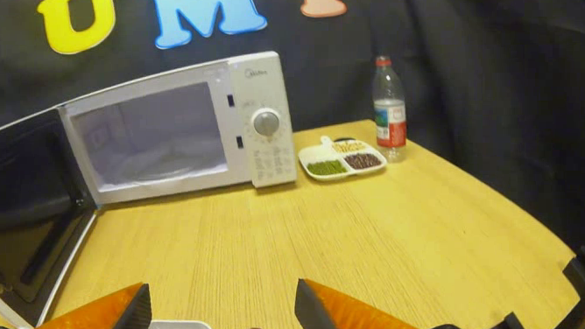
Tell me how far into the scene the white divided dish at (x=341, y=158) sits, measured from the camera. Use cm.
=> 54.0 cm.
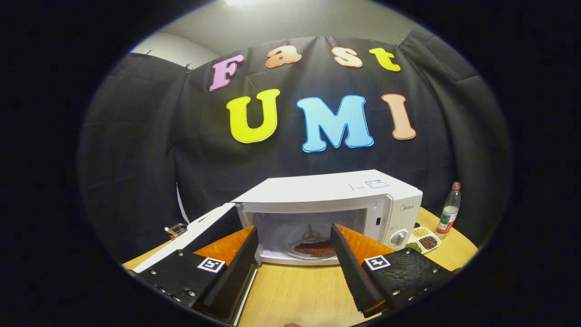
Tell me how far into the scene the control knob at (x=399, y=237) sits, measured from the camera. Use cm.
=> 20.2 cm.
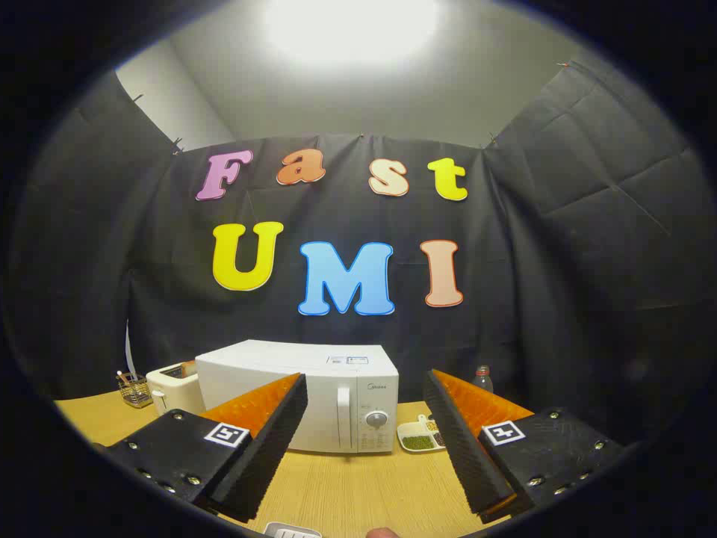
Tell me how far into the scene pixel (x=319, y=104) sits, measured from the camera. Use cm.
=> 161.8 cm.
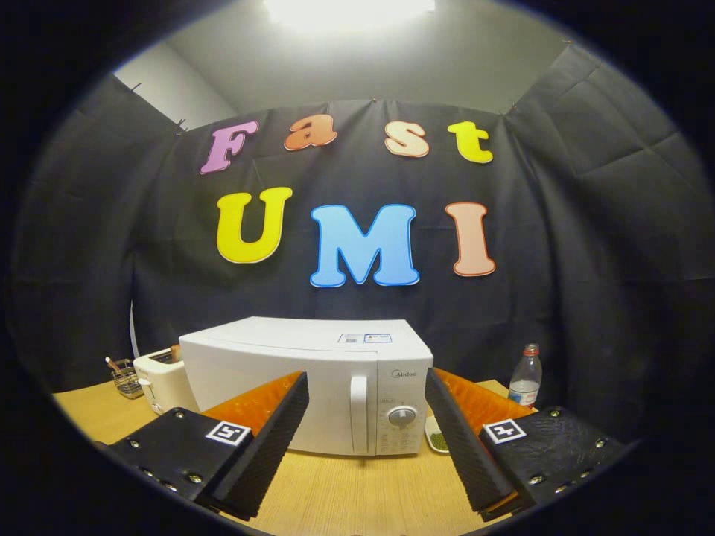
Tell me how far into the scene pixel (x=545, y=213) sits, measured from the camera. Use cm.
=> 64.8 cm.
